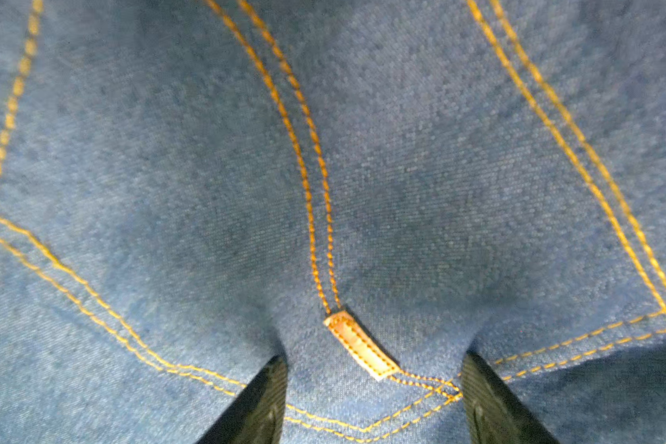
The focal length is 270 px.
Before approaching the tag @ (360,346), the arm must first move 0 cm left and 1 cm up.
